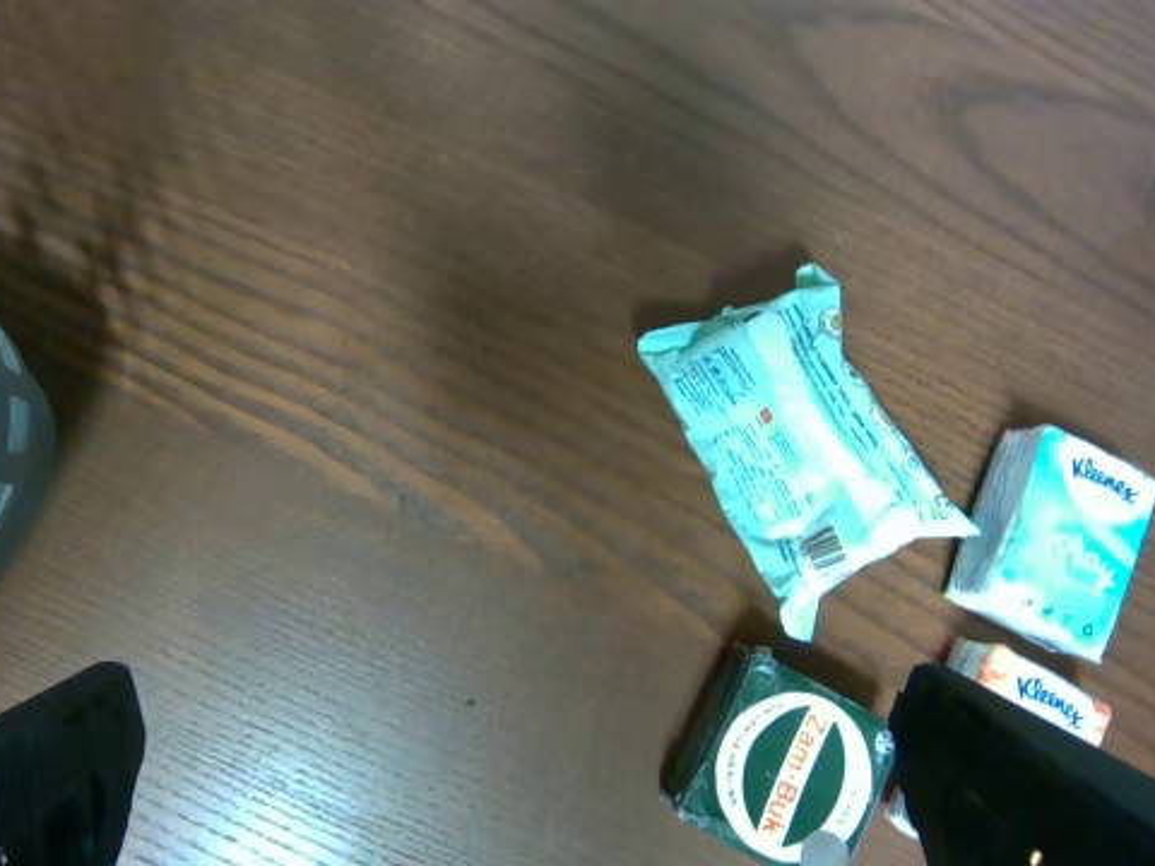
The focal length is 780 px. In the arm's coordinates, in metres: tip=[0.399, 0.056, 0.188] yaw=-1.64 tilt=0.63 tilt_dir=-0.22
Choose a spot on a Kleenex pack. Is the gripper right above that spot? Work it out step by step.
Kleenex pack: at (1064, 503)
Spot straight below the gripper: (449, 614)
Gap right in the image ~ 0.224 m
Gap up in the image ~ 0.042 m
Image right, in the arm's axes = (cos(yaw), sin(yaw)) = (cos(-1.64), sin(-1.64)) = (-0.069, -0.998)
Image up, in the arm's axes = (-sin(yaw), cos(yaw)) = (0.998, -0.069)
Move = gap right * image right + gap up * image up = 0.224 * (-0.069, -0.998) + 0.042 * (0.998, -0.069) = (0.026, -0.226) m
Target = tip + move = (0.399, 0.056) + (0.026, -0.226) = (0.425, -0.170) m
Length of the move = sqrt(0.026**2 + (-0.226)**2) = 0.227 m
Lined up (within 0.02 m)? 0.227 >= 0.02, so no
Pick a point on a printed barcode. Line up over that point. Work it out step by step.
Printed barcode: at (824, 544)
Spot straight below the gripper: (449, 614)
Gap right in the image ~ 0.129 m
Gap up in the image ~ 0.026 m
Image right, in the arm's axes = (cos(yaw), sin(yaw)) = (cos(-1.64), sin(-1.64)) = (-0.069, -0.998)
Image up, in the arm's axes = (-sin(yaw), cos(yaw)) = (0.998, -0.069)
Move = gap right * image right + gap up * image up = 0.129 * (-0.069, -0.998) + 0.026 * (0.998, -0.069) = (0.017, -0.131) m
Target = tip + move = (0.399, 0.056) + (0.017, -0.131) = (0.416, -0.075) m
Length of the move = sqrt(0.017**2 + (-0.131)**2) = 0.132 m
Lined up to begin with (within 0.02 m)? 0.132 >= 0.02, so no
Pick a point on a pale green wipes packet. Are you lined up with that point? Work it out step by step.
Pale green wipes packet: at (828, 491)
Spot straight below the gripper: (449, 614)
Gap right in the image ~ 0.130 m
Gap up in the image ~ 0.044 m
Image right, in the arm's axes = (cos(yaw), sin(yaw)) = (cos(-1.64), sin(-1.64)) = (-0.069, -0.998)
Image up, in the arm's axes = (-sin(yaw), cos(yaw)) = (0.998, -0.069)
Move = gap right * image right + gap up * image up = 0.130 * (-0.069, -0.998) + 0.044 * (0.998, -0.069) = (0.035, -0.133) m
Target = tip + move = (0.399, 0.056) + (0.035, -0.133) = (0.434, -0.077) m
Length of the move = sqrt(0.035**2 + (-0.133)**2) = 0.138 m
Lined up (within 0.02 m)? 0.138 >= 0.02, so no
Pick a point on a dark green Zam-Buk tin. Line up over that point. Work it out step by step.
Dark green Zam-Buk tin: at (785, 754)
Spot straight below the gripper: (449, 614)
Gap right in the image ~ 0.116 m
Gap up in the image ~ -0.046 m
Image right, in the arm's axes = (cos(yaw), sin(yaw)) = (cos(-1.64), sin(-1.64)) = (-0.069, -0.998)
Image up, in the arm's axes = (-sin(yaw), cos(yaw)) = (0.998, -0.069)
Move = gap right * image right + gap up * image up = 0.116 * (-0.069, -0.998) + (-0.046) * (0.998, -0.069) = (-0.054, -0.113) m
Target = tip + move = (0.399, 0.056) + (-0.054, -0.113) = (0.345, -0.057) m
Length of the move = sqrt((-0.054)**2 + (-0.113)**2) = 0.125 m
Lined up to begin with (within 0.02 m)? 0.125 >= 0.02, so no
